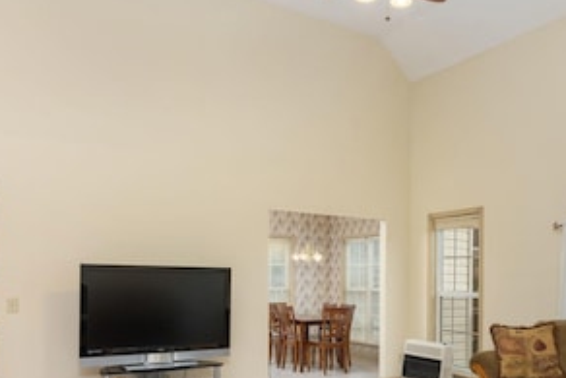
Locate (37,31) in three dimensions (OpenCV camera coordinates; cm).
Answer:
(-193, -123, 548)

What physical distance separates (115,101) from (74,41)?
1.81 ft

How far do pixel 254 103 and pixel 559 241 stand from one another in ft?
10.9

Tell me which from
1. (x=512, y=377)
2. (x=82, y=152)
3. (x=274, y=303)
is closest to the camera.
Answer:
(x=512, y=377)

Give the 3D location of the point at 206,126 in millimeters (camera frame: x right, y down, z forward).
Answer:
(-683, -562, 5980)

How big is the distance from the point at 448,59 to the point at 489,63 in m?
0.58

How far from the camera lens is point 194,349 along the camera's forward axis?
5.31 metres

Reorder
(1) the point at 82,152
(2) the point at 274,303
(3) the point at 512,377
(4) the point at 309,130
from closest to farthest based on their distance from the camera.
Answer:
(3) the point at 512,377
(1) the point at 82,152
(4) the point at 309,130
(2) the point at 274,303

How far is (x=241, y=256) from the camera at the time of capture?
594 centimetres

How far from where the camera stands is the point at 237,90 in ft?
20.2

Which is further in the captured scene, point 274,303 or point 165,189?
point 274,303

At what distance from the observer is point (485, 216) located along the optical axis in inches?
232

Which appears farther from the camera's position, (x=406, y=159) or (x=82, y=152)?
(x=406, y=159)

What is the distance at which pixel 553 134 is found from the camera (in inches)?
206

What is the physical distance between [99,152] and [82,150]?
0.44 ft

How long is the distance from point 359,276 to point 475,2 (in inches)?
226

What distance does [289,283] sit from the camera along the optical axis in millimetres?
10644

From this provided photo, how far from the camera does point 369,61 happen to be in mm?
6983

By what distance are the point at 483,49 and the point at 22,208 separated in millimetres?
4616

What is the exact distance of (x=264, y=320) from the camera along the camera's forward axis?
596 cm

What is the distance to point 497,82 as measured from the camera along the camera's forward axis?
595cm

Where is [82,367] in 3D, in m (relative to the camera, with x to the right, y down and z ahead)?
(-1.69, 1.56, 5.22)

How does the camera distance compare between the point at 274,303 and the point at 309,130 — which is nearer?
the point at 309,130
